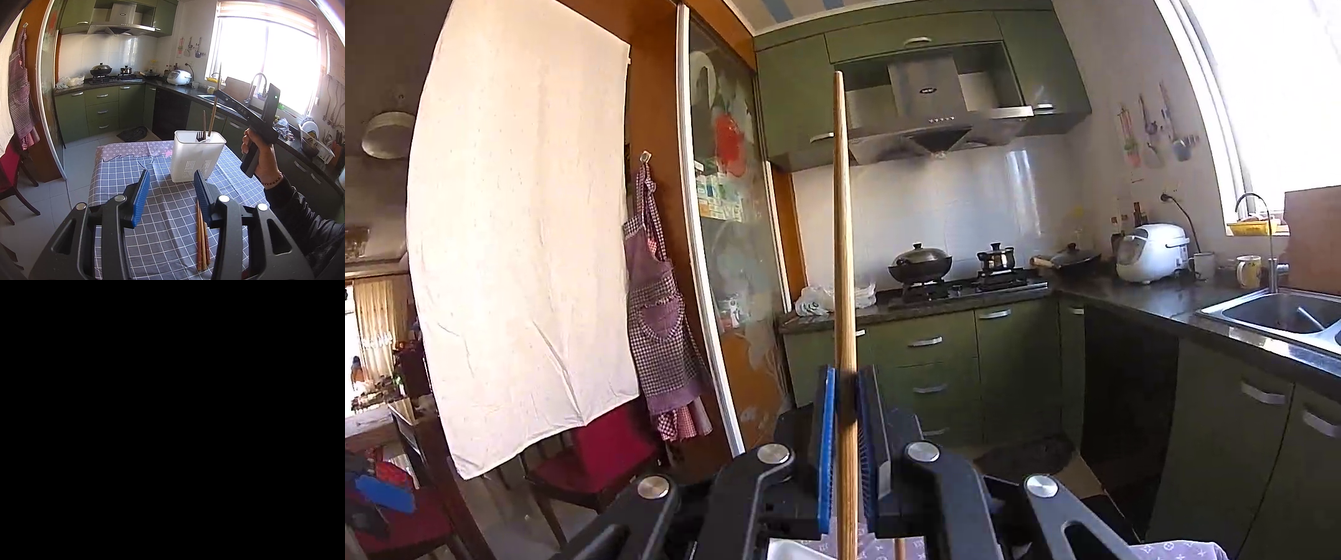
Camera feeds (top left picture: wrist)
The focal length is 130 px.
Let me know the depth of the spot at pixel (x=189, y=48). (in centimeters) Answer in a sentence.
The camera is separated from the spot at pixel (x=189, y=48) by 163.0 cm.
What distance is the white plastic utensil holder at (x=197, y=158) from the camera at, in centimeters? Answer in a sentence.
The camera is separated from the white plastic utensil holder at (x=197, y=158) by 36.2 cm.
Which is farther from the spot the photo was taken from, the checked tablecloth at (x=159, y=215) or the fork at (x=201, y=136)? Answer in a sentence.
Of the checked tablecloth at (x=159, y=215) and the fork at (x=201, y=136), the one farther from the camera is the fork.
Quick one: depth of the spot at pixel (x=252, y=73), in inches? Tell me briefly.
The spot at pixel (x=252, y=73) sits 46.8 in from the camera.
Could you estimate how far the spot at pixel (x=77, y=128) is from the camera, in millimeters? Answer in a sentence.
In camera coordinates, the spot at pixel (x=77, y=128) has a depth of 1416 mm.
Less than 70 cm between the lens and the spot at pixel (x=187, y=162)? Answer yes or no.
yes
